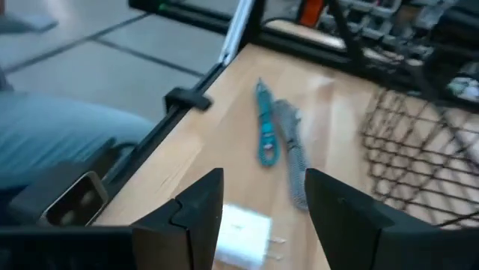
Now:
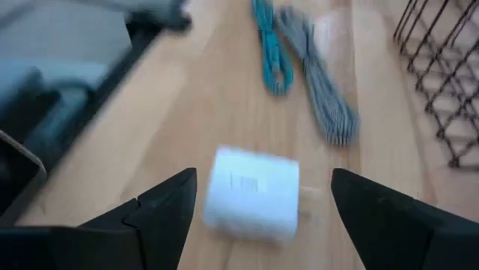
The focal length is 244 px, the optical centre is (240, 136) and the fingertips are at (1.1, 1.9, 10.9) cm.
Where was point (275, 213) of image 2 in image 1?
[250, 249]
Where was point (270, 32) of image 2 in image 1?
[267, 120]
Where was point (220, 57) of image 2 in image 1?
[229, 133]
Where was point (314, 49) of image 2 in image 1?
[298, 135]
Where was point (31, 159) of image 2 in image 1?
[101, 193]
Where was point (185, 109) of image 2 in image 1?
[199, 169]
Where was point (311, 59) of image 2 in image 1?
[294, 142]
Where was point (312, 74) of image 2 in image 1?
[293, 155]
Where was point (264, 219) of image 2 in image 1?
[244, 254]
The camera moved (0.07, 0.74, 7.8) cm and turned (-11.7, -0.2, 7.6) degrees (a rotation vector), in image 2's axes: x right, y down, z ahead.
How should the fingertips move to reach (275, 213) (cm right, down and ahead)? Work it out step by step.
Same point in image 1: (250, 249)
Lens distortion: small
Without the rotation = (250, 249) rotated by (11.7, 0.2, -7.6) degrees = (261, 191)
Disparity in y = 191 − 213 = -22 px
Pixels from centre = 191 − 136 = 55 px
Depth = (focal length × move down − pixels from centre × move ahead) ÷ disparity = (244 × 0.74 − 55 × 7.8) ÷ (-22) = (180.56 − 429) ÷ (-22) = -248.44 ÷ (-22) = 11.3 cm
Right of the camera = (x − centre x) × depth ÷ focal length = (275 − 240) × 11.3 ÷ 244 = 1.6 cm
Down from the camera = (y − centre y) × depth ÷ focal length = (213 − 136) × 11.3 ÷ 244 = 3.6 cm
From the fingertips = (right, down, depth) − fingertips = (1.6, 3.6, 11.3) − (1.1, 1.9, 10.9) = (0.5, 1.7, 0.4) cm
Between the fingers? maybe
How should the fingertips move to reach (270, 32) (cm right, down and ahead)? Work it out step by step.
Same point in image 1: (267, 120)
Lens distortion: small
Without the rotation = (267, 120) rotated by (11.7, 0.2, -7.6) degrees = (263, 65)
Disparity in y = 65 − 32 = 33 px
Pixels from centre = 65 − 136 = -71 px
Depth = (focal length × move down − pixels from centre × move ahead) ÷ disparity = (244 × 0.74 − (-71) × 7.8) ÷ 33 = (180.56 − (-553.8)) ÷ 33 = 734.36 ÷ 33 = 22.3 cm
Right of the camera = (x − centre x) × depth ÷ focal length = (270 − 240) × 22.3 ÷ 244 = 2.7 cm
Down from the camera = (y − centre y) × depth ÷ focal length = (32 − 136) × 22.3 ÷ 244 = -9.5 cm
From the fingertips = (right, down, depth) − fingertips = (2.7, -9.5, 22.3) − (1.1, 1.9, 10.9) = (1.6, -11.4, 11.4) cm
Between the fingers? no
